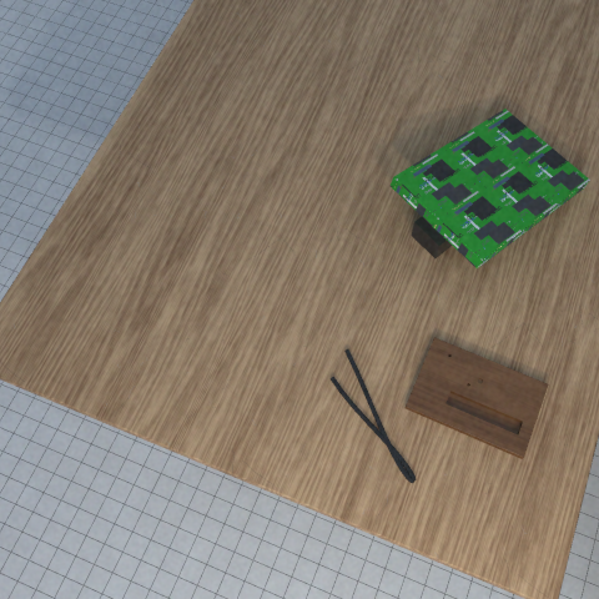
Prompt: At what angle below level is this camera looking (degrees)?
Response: ~67 degrees

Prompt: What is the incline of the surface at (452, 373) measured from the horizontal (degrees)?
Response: ~0 degrees

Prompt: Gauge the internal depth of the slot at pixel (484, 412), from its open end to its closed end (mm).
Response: ~9 mm

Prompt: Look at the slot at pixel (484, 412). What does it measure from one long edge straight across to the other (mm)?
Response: ~20 mm

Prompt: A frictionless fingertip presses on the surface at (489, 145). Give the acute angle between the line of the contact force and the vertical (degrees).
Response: ~12 degrees

